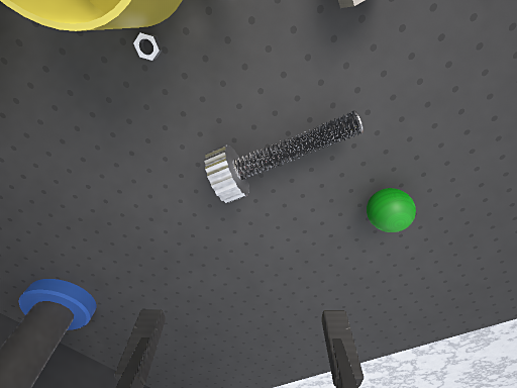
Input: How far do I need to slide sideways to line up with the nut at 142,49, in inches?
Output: 3 in left
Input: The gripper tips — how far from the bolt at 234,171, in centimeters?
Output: 13 cm
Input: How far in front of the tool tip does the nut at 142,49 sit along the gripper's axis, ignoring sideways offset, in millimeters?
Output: 160 mm
